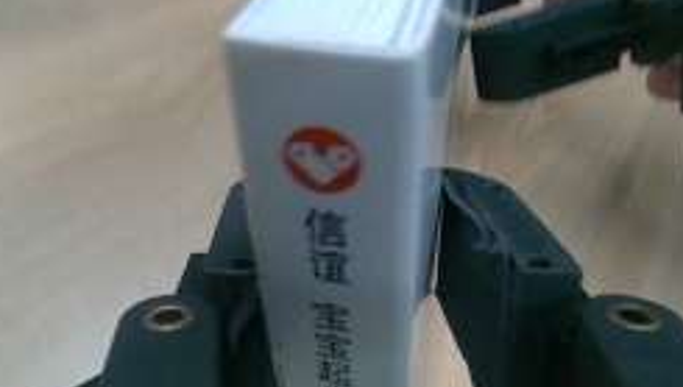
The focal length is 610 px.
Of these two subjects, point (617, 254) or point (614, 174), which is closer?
point (617, 254)

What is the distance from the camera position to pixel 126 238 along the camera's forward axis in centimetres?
17.7

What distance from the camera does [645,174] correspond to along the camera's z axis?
0.313m

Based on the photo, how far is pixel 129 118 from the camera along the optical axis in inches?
8.27

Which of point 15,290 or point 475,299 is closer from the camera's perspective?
point 475,299

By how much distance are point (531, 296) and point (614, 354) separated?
0.042 ft

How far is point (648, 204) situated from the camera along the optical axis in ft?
0.965

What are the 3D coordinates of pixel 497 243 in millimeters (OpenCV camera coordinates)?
(20, 7, 81)

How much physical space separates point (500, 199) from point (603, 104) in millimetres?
288

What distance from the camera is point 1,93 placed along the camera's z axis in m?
0.196

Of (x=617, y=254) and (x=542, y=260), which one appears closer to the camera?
(x=542, y=260)

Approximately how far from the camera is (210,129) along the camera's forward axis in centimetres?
22.1

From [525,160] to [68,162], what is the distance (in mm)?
196

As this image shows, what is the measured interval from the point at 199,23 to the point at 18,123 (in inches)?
3.95

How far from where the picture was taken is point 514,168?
27.5 cm

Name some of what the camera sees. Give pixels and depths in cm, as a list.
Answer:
- book [347, 62]: 5.0 cm

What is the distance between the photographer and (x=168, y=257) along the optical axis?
0.178 m

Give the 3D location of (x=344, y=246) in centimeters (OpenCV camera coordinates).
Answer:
(0.0, 0.5, 6.1)
